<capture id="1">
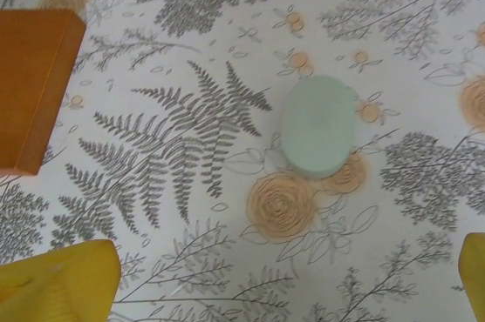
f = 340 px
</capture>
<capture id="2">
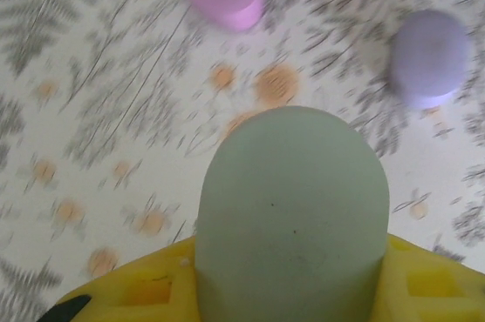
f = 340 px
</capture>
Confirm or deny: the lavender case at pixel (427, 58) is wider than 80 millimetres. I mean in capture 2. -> No.
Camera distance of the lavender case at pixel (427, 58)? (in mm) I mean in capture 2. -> 191 millimetres.
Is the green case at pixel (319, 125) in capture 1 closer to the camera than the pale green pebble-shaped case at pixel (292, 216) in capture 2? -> No.
